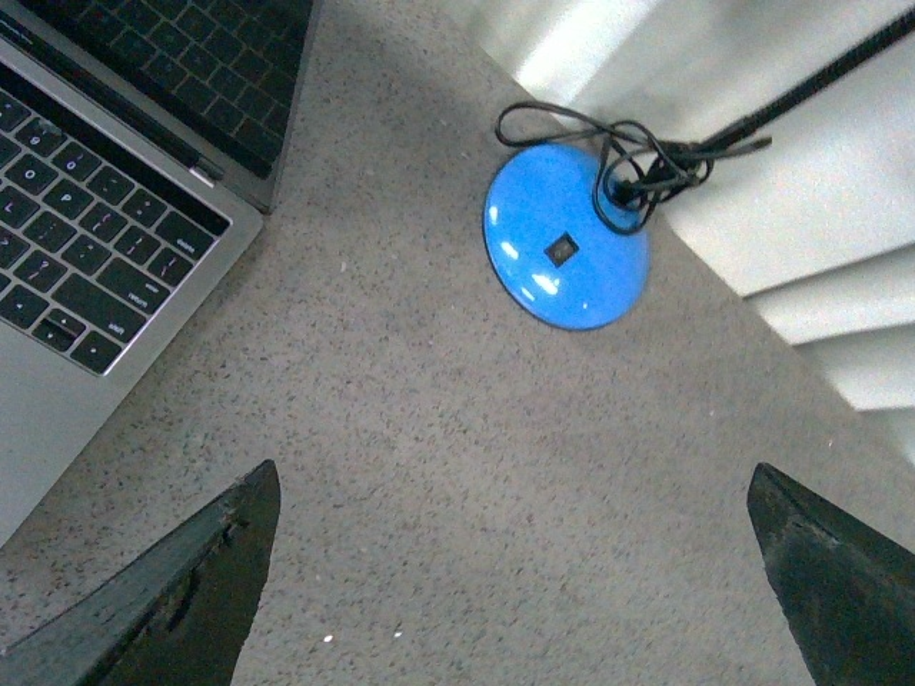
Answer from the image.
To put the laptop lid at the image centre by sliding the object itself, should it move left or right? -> right
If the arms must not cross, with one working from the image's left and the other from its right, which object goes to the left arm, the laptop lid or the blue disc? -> the laptop lid
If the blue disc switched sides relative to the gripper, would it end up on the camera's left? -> yes
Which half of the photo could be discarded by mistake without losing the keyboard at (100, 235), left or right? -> right
